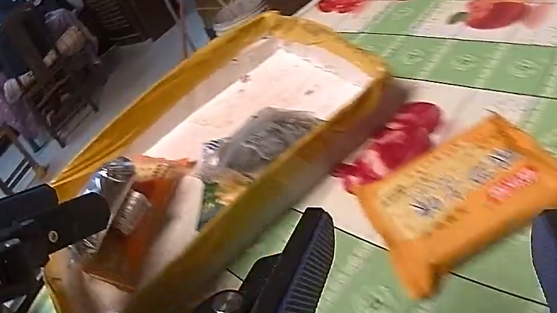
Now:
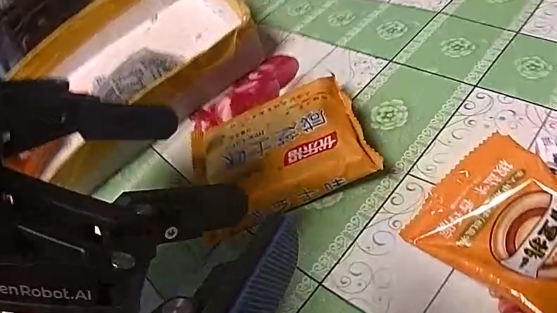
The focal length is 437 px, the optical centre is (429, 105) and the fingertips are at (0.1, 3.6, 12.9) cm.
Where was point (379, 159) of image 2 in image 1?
out of view
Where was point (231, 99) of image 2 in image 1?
[377, 151]
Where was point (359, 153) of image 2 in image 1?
out of view
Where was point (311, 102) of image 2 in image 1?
[493, 141]
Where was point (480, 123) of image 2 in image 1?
out of view
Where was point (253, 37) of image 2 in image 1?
[391, 87]
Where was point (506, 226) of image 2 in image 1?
out of view
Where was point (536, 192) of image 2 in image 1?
out of view
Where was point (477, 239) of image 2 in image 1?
out of view
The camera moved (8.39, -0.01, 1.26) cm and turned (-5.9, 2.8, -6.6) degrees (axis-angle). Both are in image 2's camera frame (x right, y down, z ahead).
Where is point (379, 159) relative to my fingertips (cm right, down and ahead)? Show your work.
In image 1: out of view, so can't triangulate
Depth by eye ≈ 20.0 cm
Right of the camera = (x − centre x) × depth ÷ focal length = (379 − 429) × 20.0 ÷ 437 = -2.3 cm
Down from the camera = (y − centre y) × depth ÷ focal length = (159 − 105) × 20.0 ÷ 437 = 2.5 cm
From the fingertips = (right, down, depth) − fingertips = (-2.3, 2.5, 20.0) − (0.1, 3.6, 12.9) = (-2.4, -1.1, 7.1) cm
Would closing now pinch that exact spot? no
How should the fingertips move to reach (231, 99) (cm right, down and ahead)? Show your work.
In image 1: (377, 151)
Lens distortion: too large to triangulate
Depth by eye ≈ 27.3 cm
Right of the camera ≈ -13.4 cm
Down from the camera ≈ -0.4 cm
From the fingertips = (right, down, depth) − fingertips = (-13.4, -0.4, 27.3) − (0.1, 3.6, 12.9) = (-13.5, -4.0, 14.4) cm
Would closing now pinch that exact spot? no
